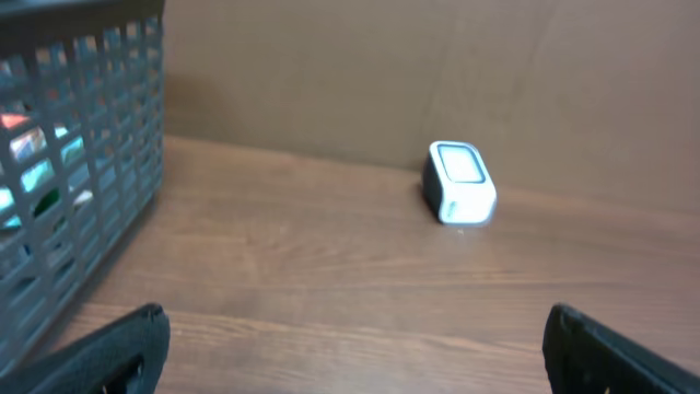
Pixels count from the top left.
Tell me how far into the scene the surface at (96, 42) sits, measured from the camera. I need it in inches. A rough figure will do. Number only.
10
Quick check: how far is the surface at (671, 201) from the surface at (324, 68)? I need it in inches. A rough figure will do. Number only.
30
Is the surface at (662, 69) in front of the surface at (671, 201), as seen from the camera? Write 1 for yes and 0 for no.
1
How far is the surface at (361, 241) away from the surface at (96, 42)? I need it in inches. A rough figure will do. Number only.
14
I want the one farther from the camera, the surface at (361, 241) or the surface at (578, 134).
surface at (578, 134)
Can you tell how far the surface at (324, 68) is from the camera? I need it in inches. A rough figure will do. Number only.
24
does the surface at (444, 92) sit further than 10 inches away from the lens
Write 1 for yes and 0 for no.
1
